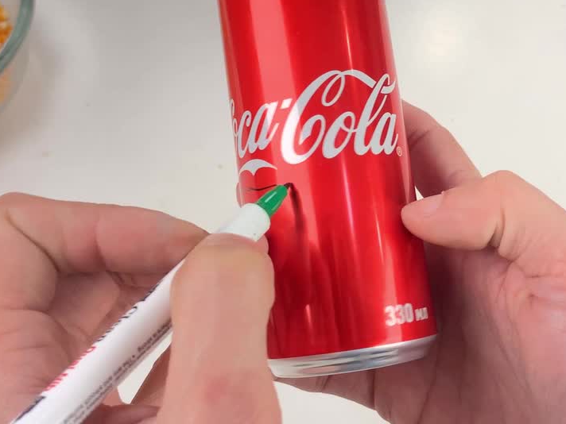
### How much distance separates the camera from the marker pen located at (131, 336)?
A: 0.22 m B: 0.33 m C: 0.74 m D: 0.49 m
A

### How far does the camera sit from the red aluminum can located at (324, 141)?
A: 0.23 m B: 0.47 m C: 0.33 m
A

### Estimate the real-world distance between the red aluminum can located at (324, 141) and the marker pen located at (131, 336).
A: 0.04 m B: 0.02 m C: 0.08 m
C

